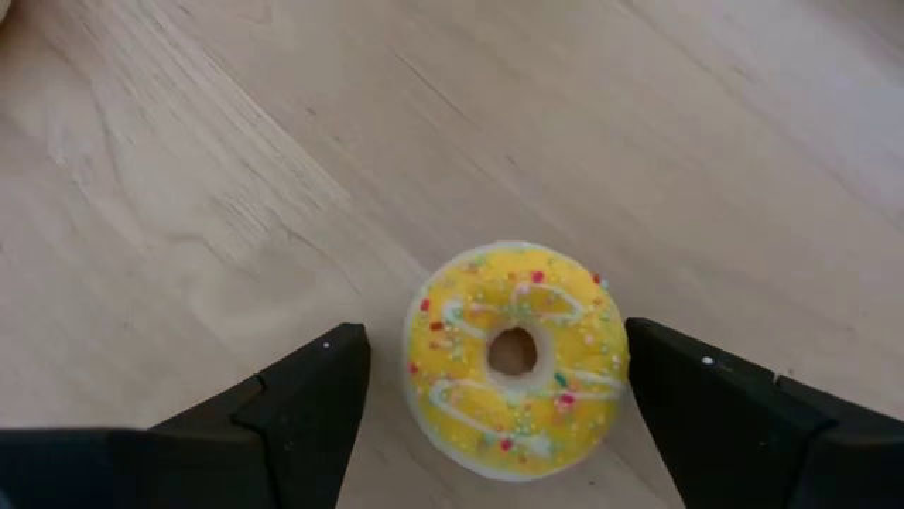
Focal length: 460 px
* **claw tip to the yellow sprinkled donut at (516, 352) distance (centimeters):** 1.5
